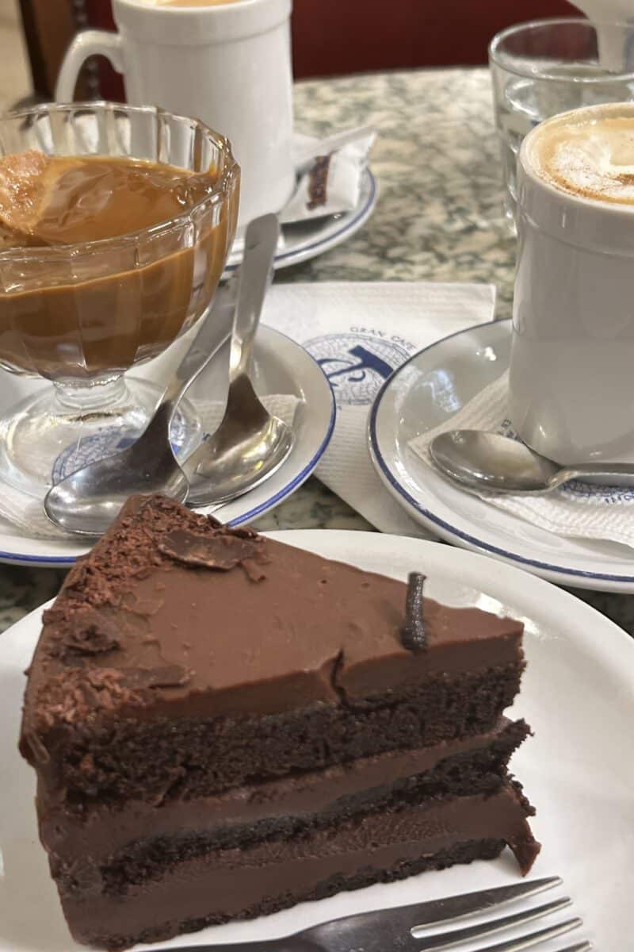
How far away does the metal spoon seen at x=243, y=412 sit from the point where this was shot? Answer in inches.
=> The metal spoon seen at x=243, y=412 sits about 20.3 in away.
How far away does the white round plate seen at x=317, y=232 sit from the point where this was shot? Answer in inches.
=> The white round plate seen at x=317, y=232 sits about 26.2 in away.
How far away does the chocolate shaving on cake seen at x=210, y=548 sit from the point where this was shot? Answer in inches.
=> The chocolate shaving on cake seen at x=210, y=548 sits about 16.2 in away.
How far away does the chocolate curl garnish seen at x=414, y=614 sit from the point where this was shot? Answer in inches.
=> The chocolate curl garnish seen at x=414, y=614 sits about 15.4 in away.
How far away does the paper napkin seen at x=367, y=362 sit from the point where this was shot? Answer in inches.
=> The paper napkin seen at x=367, y=362 sits about 22.9 in away.
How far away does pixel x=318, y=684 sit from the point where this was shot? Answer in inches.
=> Pixel x=318, y=684 sits about 15.1 in away.
